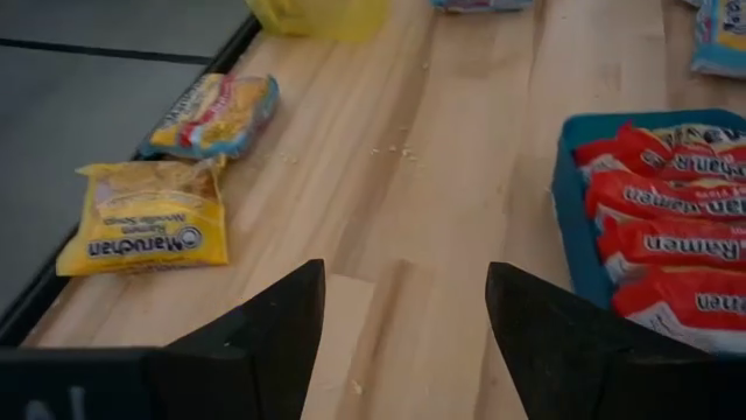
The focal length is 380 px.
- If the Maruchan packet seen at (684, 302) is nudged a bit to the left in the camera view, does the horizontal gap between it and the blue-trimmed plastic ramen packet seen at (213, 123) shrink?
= yes
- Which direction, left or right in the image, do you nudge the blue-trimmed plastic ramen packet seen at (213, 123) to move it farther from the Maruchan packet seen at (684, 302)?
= left
